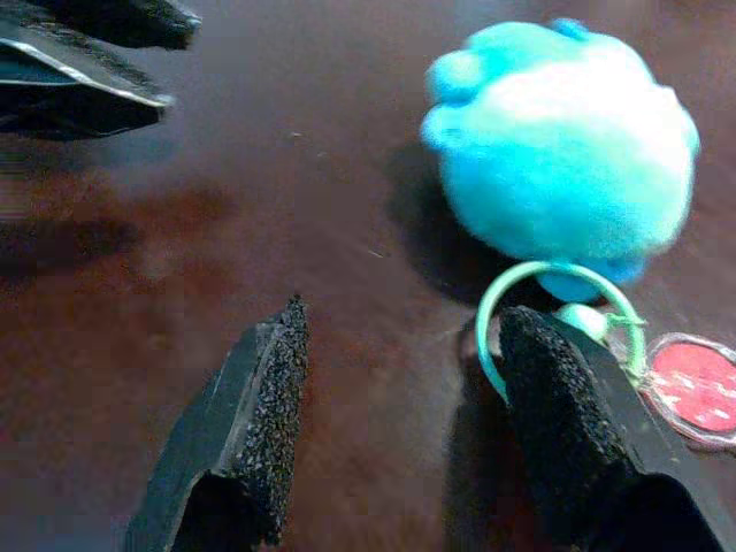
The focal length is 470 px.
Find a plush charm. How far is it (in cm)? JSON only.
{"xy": [568, 152], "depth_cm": 11.3}
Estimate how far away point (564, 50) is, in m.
0.124
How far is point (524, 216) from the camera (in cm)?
11.9
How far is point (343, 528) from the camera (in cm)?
9.7
